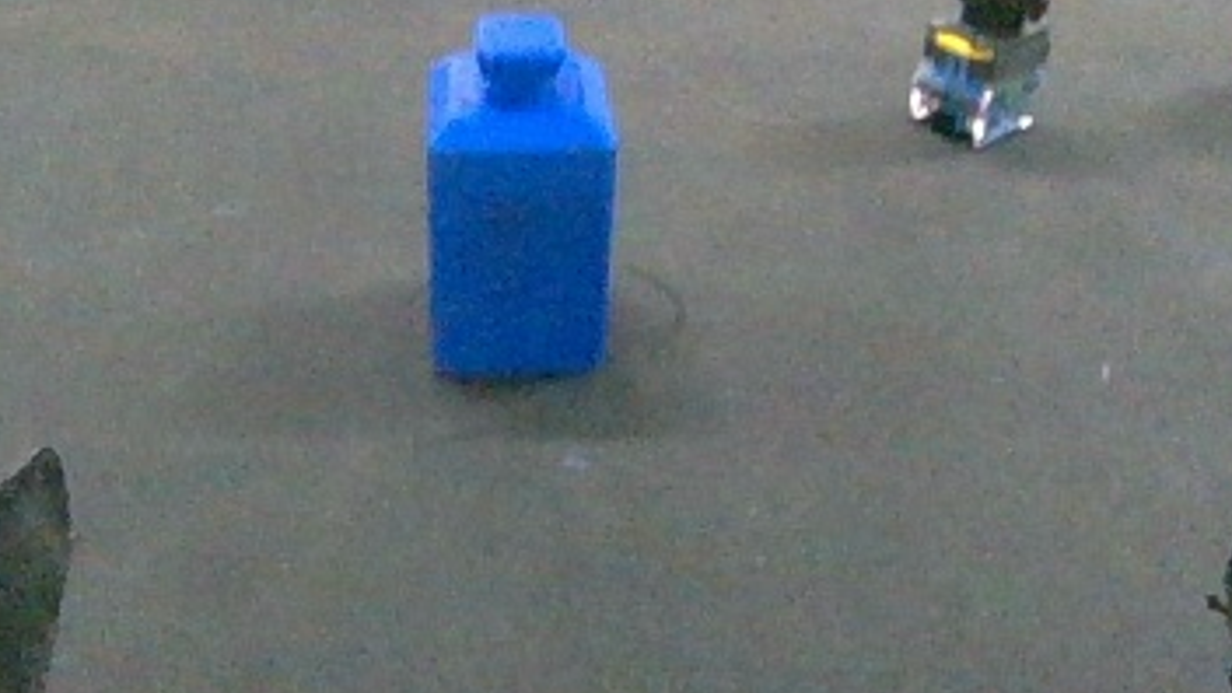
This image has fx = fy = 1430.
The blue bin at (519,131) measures 4.6 cm across.
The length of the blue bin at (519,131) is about 9.6 cm.
